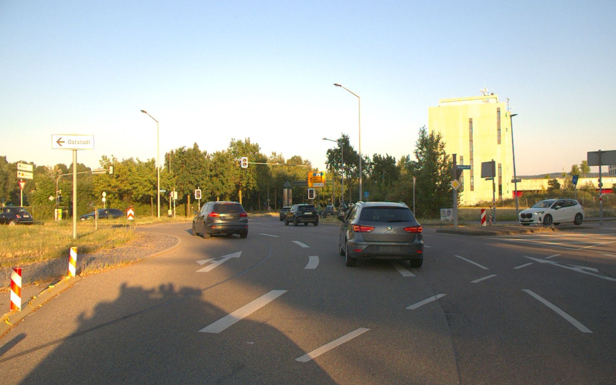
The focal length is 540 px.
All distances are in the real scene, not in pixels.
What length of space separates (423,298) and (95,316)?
4.63 meters

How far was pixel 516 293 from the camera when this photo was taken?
867cm

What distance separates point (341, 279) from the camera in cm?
1005

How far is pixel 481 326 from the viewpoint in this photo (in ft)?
20.9

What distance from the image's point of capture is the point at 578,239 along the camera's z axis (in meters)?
20.7

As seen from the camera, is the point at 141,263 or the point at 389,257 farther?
the point at 141,263

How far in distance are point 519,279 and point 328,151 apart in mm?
65587

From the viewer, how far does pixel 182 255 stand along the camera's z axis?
47.6 ft

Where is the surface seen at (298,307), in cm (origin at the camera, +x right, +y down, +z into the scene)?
(-13, 152, 748)

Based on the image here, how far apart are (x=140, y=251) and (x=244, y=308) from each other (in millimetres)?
8101

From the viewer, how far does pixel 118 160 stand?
74.1 meters

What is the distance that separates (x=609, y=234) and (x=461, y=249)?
1056cm

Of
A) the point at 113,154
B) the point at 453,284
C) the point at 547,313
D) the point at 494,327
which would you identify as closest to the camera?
the point at 494,327

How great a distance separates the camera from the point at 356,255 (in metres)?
11.3

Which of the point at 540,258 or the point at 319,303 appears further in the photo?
the point at 540,258

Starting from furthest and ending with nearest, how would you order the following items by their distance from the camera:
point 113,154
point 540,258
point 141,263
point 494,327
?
point 113,154, point 540,258, point 141,263, point 494,327

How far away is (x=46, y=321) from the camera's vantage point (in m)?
6.68

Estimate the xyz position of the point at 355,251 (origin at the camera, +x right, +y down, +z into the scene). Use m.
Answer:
(0.98, 1.15, 11.05)

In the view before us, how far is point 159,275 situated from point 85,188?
220 feet

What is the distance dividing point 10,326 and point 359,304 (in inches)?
174

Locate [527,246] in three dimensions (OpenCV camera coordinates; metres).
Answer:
(7.10, 1.67, 17.36)

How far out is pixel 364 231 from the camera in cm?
1118

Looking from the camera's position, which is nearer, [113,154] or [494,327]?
[494,327]
